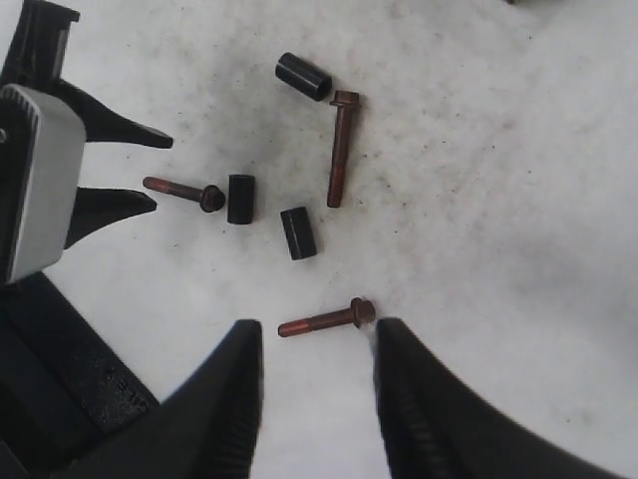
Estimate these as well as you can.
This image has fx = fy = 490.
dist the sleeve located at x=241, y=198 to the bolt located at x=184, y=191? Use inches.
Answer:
2.0 inches
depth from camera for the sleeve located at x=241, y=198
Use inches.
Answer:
13.2 inches
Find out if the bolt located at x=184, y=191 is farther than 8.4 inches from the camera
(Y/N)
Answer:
Y
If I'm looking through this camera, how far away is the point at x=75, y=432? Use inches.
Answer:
17.4 inches
